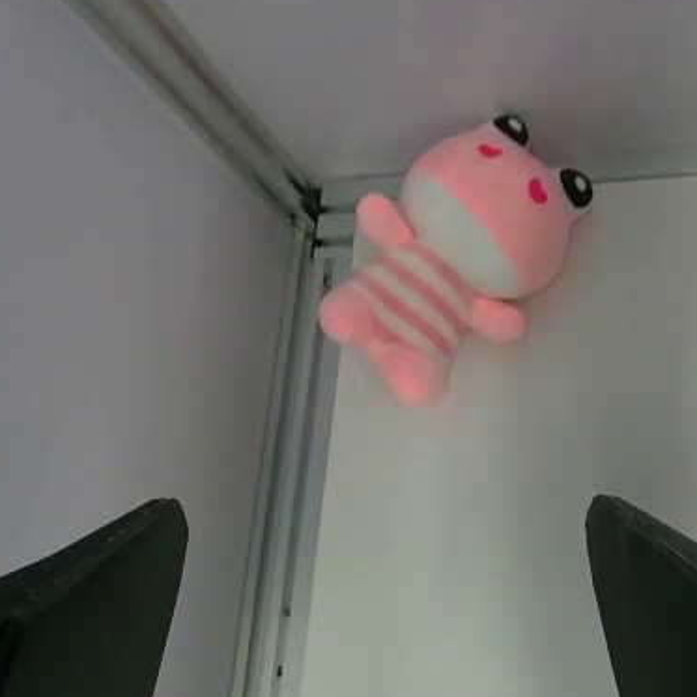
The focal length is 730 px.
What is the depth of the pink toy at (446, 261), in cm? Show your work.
Real span ≈ 16.5 cm
Edges: (364, 352), (539, 160)
Span in pixels = sqrt((539 - 364)^2 + (352 - 160)^2) = 260 px
Distance from the camera = focal length * real span / span in pixels = 730 * 16.5 / 260 = 46.3 cm
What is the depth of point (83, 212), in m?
0.41
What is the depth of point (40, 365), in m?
0.39
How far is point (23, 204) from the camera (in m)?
0.37
